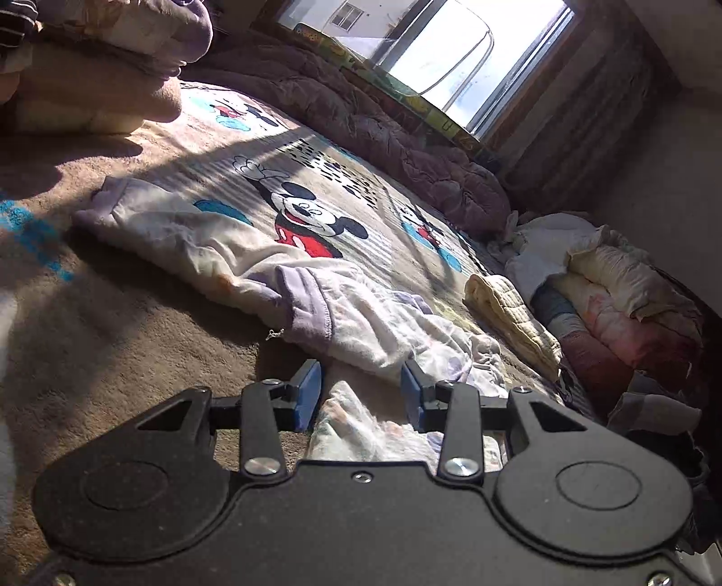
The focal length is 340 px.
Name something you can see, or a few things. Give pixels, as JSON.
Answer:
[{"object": "Mickey Mouse blanket", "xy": [316, 189]}]

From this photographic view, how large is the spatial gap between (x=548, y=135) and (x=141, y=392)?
6.743 feet

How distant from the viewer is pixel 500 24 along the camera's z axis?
1345 millimetres

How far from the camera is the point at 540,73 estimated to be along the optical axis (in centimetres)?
141.9

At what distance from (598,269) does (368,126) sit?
109.3cm

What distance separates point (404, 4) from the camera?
133.4 cm

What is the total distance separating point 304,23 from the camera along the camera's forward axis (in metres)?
1.350

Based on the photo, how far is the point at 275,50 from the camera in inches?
49.29

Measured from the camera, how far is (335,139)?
1.266 meters

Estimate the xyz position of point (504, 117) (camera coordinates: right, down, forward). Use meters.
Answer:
(0.791, -0.966, 1.585)

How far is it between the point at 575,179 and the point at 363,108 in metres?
1.299

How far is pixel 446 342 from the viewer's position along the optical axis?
31.4 cm

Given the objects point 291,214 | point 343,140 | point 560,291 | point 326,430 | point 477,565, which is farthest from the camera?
point 343,140

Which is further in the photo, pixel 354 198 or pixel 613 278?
pixel 613 278

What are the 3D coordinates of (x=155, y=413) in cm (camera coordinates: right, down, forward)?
(-5.5, 3.3, 7.2)

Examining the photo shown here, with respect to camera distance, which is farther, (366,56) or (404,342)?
(366,56)

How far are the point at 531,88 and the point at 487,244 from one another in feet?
3.322

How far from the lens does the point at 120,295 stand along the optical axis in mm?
167
